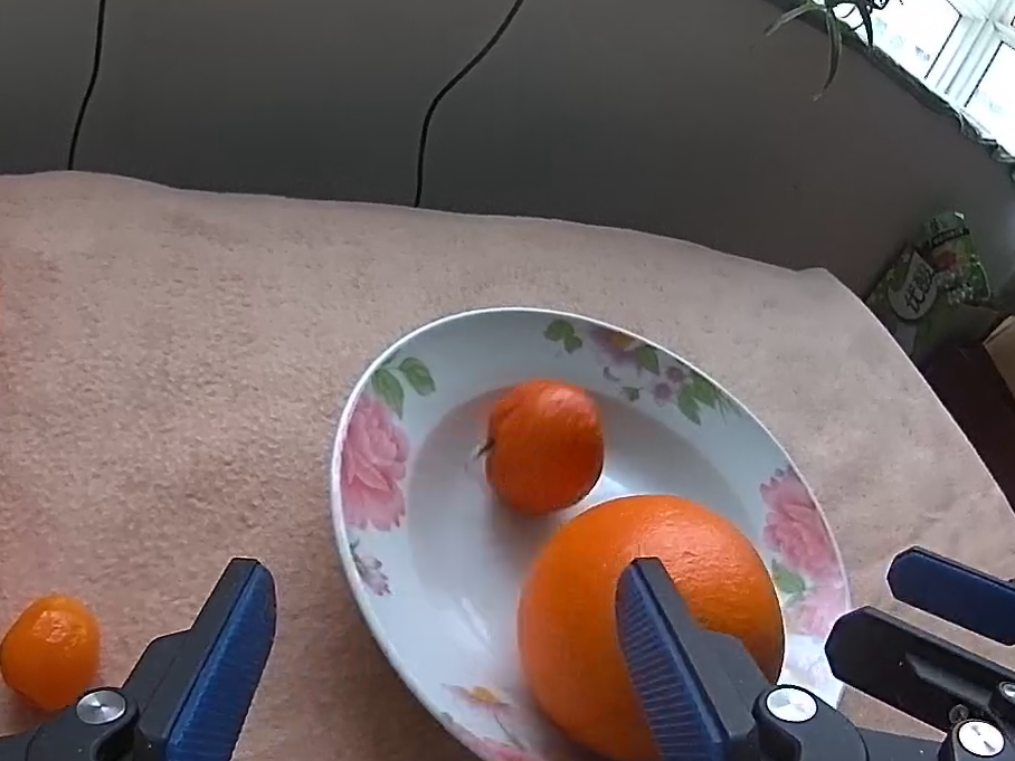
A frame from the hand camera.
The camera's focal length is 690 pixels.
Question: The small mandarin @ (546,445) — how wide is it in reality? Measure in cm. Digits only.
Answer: 3.7

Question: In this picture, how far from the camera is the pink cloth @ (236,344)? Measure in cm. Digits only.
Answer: 23.2

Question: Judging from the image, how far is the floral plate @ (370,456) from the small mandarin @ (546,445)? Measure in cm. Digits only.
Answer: 5.0

